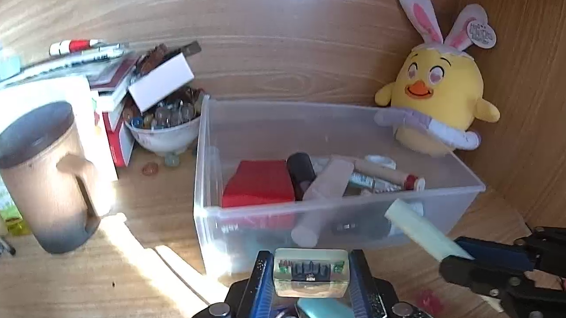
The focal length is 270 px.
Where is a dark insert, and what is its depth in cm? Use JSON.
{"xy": [312, 272], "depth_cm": 11.6}
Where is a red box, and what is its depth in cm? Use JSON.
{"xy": [262, 183], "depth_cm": 22.6}
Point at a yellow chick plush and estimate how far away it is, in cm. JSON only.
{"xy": [439, 99], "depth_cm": 32.7}
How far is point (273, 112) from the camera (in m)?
0.280
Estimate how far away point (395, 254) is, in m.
0.244
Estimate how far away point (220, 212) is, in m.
0.149
